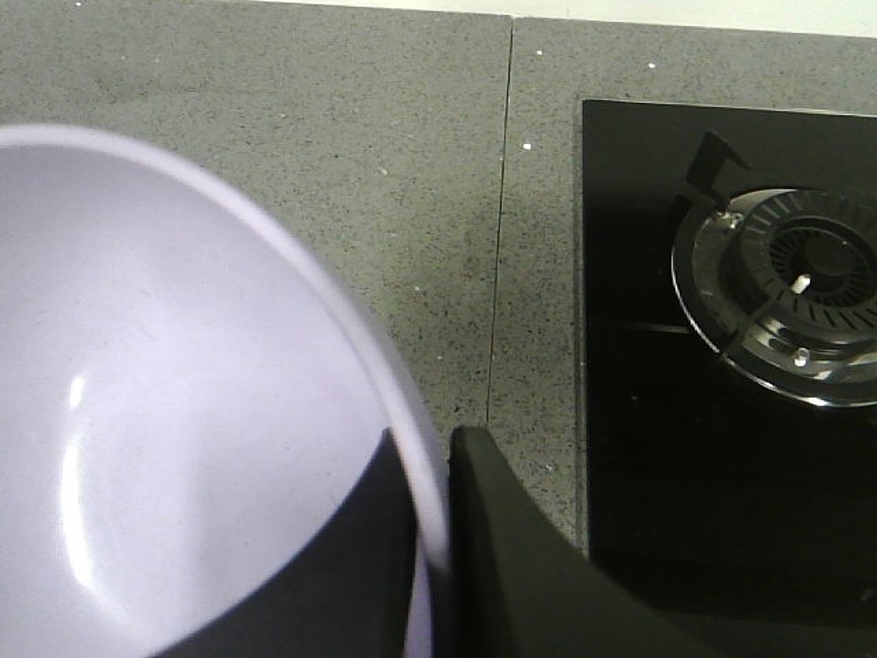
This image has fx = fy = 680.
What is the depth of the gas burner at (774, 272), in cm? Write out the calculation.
Physical span: about 13.7 cm
Edge pixels: (774, 189), (774, 390)
Apparent span = 390 - 189 = 201 px
Depth = focal length * physical span / apparent span = 680 * 13.7 / 201 = 46.3 cm
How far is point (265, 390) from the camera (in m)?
0.15
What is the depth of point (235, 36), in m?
0.61
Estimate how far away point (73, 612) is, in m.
0.15
